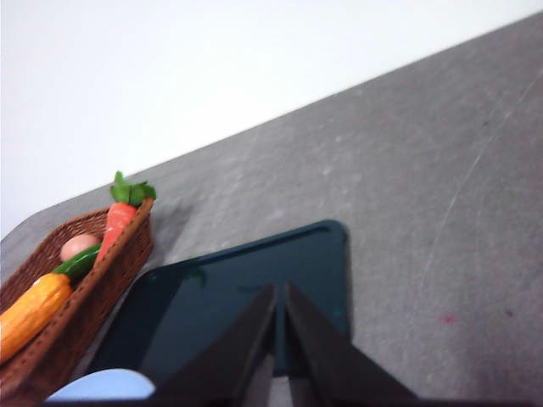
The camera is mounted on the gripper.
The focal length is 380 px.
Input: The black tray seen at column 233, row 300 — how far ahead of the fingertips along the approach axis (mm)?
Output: 200 mm.
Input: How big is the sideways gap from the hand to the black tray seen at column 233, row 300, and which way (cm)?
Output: 4.3 cm to the left.
